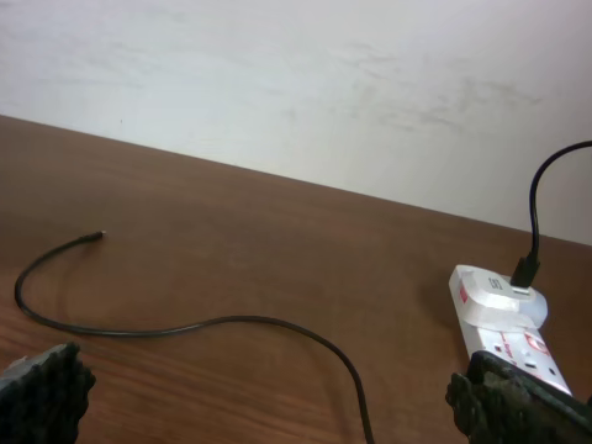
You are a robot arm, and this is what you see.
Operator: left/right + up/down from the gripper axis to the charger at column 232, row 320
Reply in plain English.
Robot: Move 3.9cm to the left and 14.9cm down.
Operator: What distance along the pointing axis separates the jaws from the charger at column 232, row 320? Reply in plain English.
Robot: 20.6cm along the approach axis.
